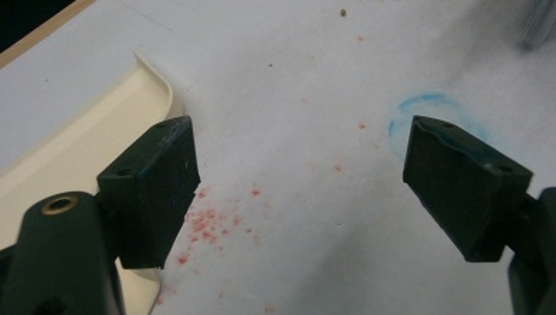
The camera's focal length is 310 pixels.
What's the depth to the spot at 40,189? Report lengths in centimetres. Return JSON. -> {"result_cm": 21.6}
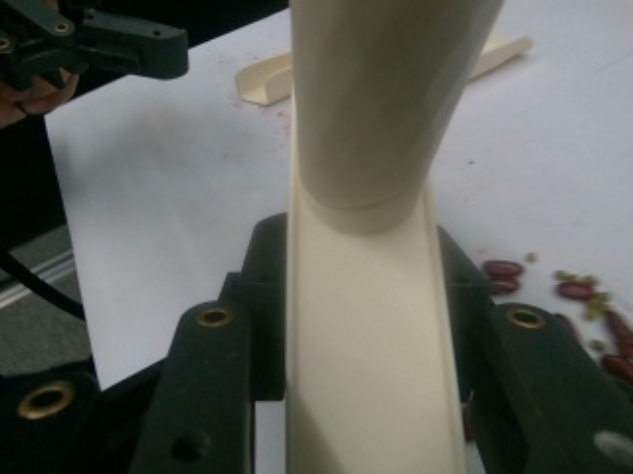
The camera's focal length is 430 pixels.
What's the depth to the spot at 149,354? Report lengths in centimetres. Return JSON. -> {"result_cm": 19.8}
